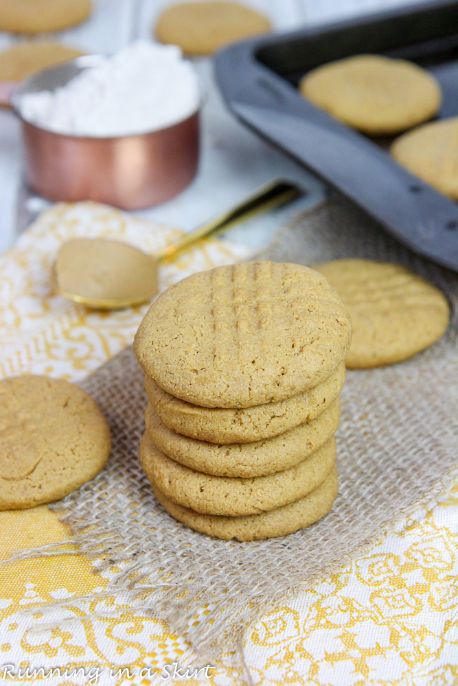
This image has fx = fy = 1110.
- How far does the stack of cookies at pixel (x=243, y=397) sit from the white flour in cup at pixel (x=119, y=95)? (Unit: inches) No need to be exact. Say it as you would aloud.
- Eight inches
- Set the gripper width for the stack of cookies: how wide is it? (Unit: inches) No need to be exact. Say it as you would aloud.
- Two inches
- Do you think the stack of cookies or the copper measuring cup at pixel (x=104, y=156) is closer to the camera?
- The stack of cookies
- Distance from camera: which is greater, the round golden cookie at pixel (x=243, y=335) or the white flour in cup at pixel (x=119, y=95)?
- The white flour in cup
